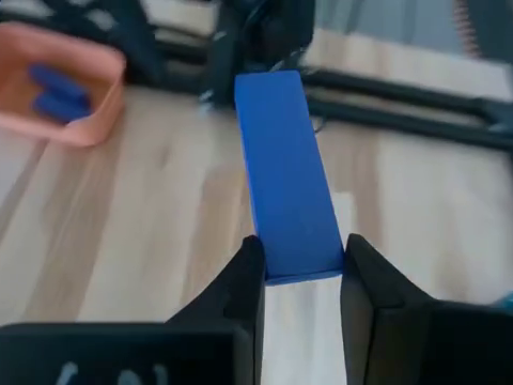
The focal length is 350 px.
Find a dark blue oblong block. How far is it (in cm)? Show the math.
Pixel: (295, 220)
Edge pixels: (249, 183), (323, 167)
Size in the image = √((323 − 249)² + (183 − 167)²) = 76 px
True size ≈ 2.6 cm
Distance = focal length × true size ÷ size in the image = 350 × 2.6 ÷ 76 = 12.0 cm
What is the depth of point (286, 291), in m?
0.367
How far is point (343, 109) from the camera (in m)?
0.482
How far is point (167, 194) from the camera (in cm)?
40.3
